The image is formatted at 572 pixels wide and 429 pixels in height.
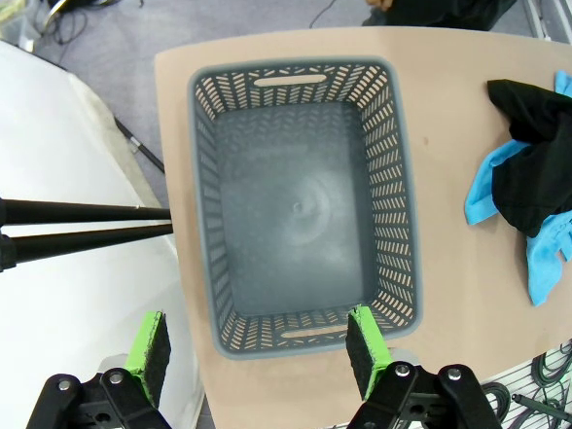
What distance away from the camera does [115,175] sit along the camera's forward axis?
115.6cm

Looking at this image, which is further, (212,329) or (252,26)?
(252,26)

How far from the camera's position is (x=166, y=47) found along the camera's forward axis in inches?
51.84

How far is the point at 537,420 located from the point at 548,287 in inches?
21.30

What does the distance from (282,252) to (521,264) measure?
406 millimetres

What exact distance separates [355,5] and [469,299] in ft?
4.491

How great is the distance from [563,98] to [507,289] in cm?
32.4

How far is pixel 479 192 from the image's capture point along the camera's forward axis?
484mm

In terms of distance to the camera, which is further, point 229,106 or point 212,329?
point 229,106

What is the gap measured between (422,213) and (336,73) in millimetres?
237

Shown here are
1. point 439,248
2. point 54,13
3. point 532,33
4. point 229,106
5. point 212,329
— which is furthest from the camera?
point 532,33

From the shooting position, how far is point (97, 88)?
4.280 ft

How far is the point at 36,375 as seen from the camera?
413 millimetres

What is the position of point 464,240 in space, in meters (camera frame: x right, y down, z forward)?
(0.272, 0.038, 0.492)

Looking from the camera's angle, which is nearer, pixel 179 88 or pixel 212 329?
pixel 212 329

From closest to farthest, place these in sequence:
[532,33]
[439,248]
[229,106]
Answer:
[229,106] < [439,248] < [532,33]

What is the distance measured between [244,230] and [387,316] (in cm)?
21.4

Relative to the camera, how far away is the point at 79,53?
1.295 meters

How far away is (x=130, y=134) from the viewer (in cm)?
129.9

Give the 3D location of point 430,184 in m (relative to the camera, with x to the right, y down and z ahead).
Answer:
(0.212, -0.045, 0.488)

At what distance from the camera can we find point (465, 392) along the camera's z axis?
87 millimetres

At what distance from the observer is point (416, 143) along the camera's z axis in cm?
48.7

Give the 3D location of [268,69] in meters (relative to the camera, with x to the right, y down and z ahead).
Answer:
(-0.018, -0.155, 0.356)
